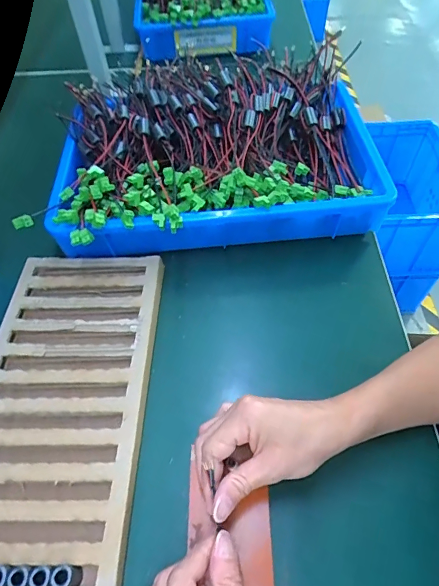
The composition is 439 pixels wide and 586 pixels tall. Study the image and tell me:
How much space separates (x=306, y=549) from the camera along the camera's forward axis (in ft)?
1.158

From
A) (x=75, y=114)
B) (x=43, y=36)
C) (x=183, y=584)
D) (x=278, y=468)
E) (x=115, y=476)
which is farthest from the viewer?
(x=43, y=36)

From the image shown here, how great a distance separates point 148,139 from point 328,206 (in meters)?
0.257

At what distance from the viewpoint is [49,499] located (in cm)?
37.1

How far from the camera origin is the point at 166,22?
28.91 inches

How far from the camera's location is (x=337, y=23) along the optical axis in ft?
6.681

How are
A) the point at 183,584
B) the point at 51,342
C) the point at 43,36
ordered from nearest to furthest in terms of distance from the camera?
the point at 183,584, the point at 51,342, the point at 43,36

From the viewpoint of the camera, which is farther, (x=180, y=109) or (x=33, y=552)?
(x=180, y=109)

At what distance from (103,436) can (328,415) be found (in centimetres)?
21.5

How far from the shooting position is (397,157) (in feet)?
3.823

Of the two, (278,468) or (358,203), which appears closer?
(278,468)

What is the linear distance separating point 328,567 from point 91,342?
1.039 feet

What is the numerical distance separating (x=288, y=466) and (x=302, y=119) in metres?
0.452

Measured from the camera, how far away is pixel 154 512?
368 mm

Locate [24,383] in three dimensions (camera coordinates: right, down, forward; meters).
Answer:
(-0.206, 0.096, 0.428)

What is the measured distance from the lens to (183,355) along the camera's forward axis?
1.511ft

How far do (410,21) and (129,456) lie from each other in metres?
1.990

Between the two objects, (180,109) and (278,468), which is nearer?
(278,468)

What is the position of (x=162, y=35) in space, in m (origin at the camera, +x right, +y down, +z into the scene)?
(-0.108, -0.492, 0.755)

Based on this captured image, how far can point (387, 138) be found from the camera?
1.110 metres

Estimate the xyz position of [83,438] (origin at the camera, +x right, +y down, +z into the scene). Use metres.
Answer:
(-0.131, 0.140, 0.392)

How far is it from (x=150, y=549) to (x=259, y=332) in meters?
0.239

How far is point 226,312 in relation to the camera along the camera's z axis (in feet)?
1.588
